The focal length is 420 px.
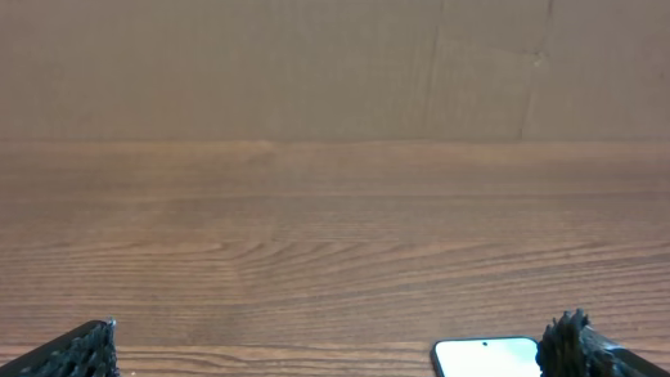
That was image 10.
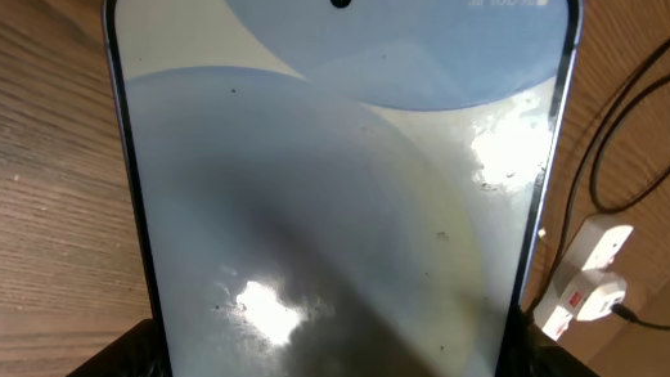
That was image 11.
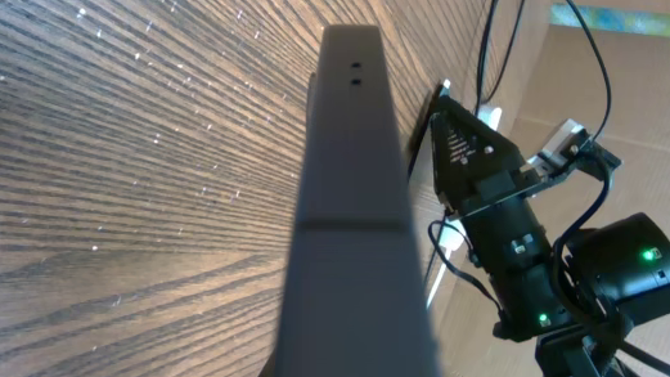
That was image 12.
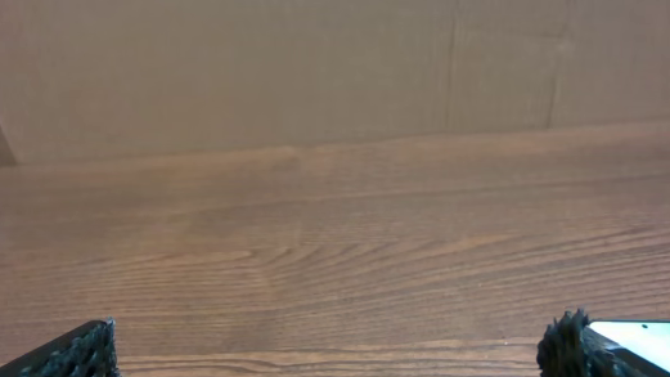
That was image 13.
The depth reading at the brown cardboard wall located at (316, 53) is 571mm.
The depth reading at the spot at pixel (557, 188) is 469mm.
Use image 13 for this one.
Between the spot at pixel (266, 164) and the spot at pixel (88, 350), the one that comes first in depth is the spot at pixel (88, 350).
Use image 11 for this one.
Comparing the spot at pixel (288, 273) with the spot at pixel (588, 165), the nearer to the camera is the spot at pixel (288, 273).
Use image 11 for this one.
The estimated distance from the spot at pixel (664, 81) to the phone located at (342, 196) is 434mm.
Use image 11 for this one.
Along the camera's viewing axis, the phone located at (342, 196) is 78mm out.
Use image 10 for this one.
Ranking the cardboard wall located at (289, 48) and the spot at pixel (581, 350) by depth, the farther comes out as the cardboard wall located at (289, 48).
